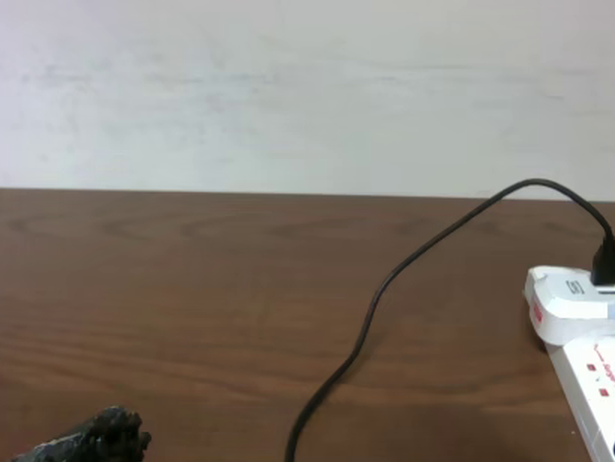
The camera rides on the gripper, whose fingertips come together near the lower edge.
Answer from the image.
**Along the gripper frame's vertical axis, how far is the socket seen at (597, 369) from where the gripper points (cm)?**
down by 11.8 centimetres

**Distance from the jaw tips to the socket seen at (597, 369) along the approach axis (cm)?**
about 18.7 centimetres

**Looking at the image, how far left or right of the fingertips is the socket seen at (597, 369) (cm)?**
right by 14.8 centimetres

